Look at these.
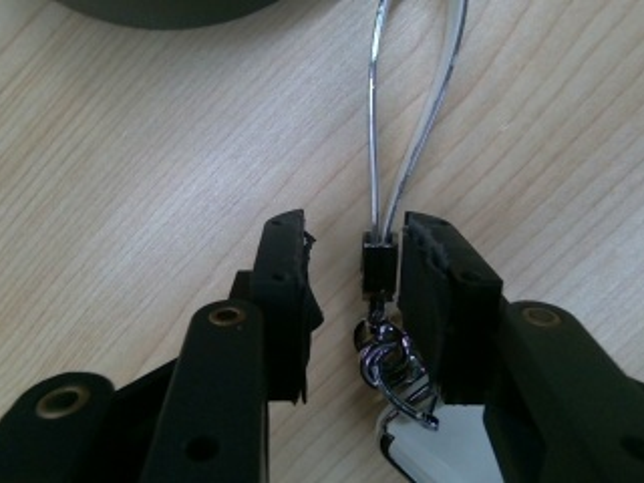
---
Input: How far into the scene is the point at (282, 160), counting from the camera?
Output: Close to 12.4 cm.
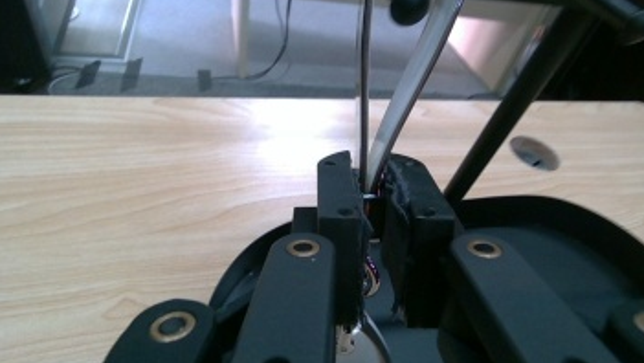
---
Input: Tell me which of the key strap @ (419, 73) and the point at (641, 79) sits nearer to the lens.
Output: Should be the key strap @ (419, 73).
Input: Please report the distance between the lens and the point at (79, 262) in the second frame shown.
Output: Roughly 21.9 cm.
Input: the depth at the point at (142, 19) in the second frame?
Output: The camera is 166.6 cm from the point at (142, 19) in the second frame.
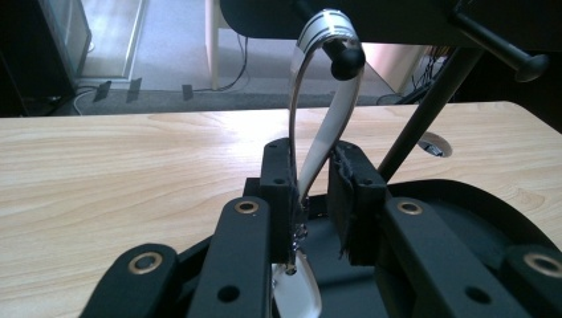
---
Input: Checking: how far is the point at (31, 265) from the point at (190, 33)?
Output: Around 197.9 cm, point to point.
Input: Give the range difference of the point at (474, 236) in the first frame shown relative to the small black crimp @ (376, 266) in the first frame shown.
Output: My estimate is 2.1 cm.
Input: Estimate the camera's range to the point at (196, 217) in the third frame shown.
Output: Estimated at 23.6 cm.
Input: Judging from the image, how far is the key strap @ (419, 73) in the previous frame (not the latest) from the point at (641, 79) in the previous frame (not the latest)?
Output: Around 150.6 cm.
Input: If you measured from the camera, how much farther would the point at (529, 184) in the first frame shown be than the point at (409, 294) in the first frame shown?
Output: That's about 2.4 cm.
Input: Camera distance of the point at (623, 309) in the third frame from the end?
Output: Approximately 12.1 cm.
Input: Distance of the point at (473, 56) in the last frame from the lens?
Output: I'd estimate 14.3 cm.
